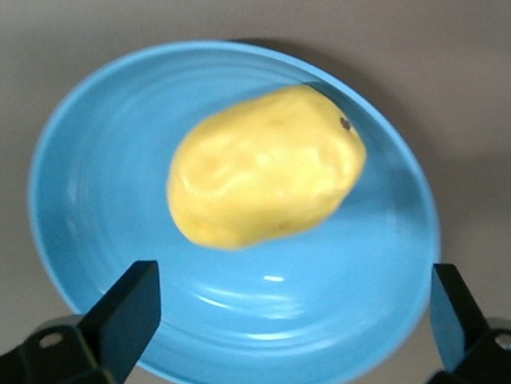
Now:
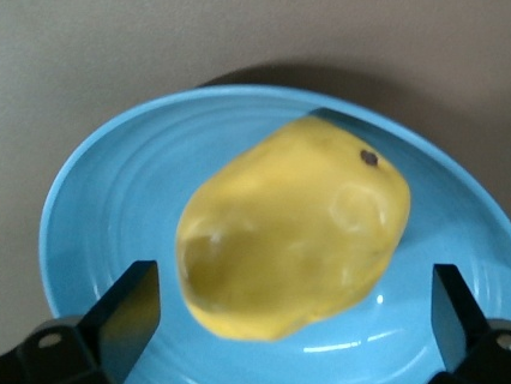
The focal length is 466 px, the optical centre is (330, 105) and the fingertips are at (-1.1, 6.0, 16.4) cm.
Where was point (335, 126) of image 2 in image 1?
[324, 96]
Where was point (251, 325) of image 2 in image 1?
[226, 230]
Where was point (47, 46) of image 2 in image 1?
out of view
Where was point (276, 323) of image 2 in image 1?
[248, 231]
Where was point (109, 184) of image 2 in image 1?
[113, 106]
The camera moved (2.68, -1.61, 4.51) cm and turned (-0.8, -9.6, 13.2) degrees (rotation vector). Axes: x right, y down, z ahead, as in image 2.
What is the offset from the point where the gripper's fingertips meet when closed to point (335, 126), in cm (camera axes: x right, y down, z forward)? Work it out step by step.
Match in image 1: (324, 96)
Lens distortion: small
Corrected for the turn = (324, 96) rotated by (0.8, 9.6, -13.2) degrees = (399, 82)
Shift in x = 399 - 335 = 64 px
Pixels from centre = 399 - 330 = 69 px
Depth = (focal length · move right - pixels from centre · move ahead) / shift = (466 · 2.68 - 69 · 4.51) / 64 = (1248.88 - 311.19) / 64 = 937.69 / 64 = 14.7 cm
Right of the camera = (x - centre x) · depth / focal length = (335 - 330) · 14.7 / 466 = 0.2 cm
Down from the camera = (y - centre y) · depth / focal length = (126 - 105) · 14.7 / 466 = 0.7 cm
Offset = (right, down, depth) - fingertips = (0.2, 0.7, 14.7) - (-1.1, 6.0, 16.4) = (1.3, -5.3, -1.7) cm
Between the fingers? no
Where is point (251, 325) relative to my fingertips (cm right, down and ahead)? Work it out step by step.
Match in image 1: (226, 230)
Lens distortion: small
Corrected for the turn = (226, 230) rotated by (0.8, 9.6, -13.2) degrees = (335, 232)
Shift in y = 232 - 325 = -93 px
Pixels from centre = 232 - 105 = 127 px
Depth = (focal length · move down - pixels from centre · move ahead) / shift = (466 · (-1.61) - 127 · 4.51) / (-93) = (-750.26 - 572.77) / (-93) = -1323.03 / (-93) = 14.2 cm
Right of the camera = (x - centre x) · depth / focal length = (251 - 330) · 14.2 / 466 = -2.4 cm
Down from the camera = (y - centre y) · depth / focal length = (325 - 105) · 14.2 / 466 = 6.7 cm
Offset = (right, down, depth) - fingertips = (-2.4, 6.7, 14.2) - (-1.1, 6.0, 16.4) = (-1.3, 0.7, -2.2) cm
Between the fingers? yes
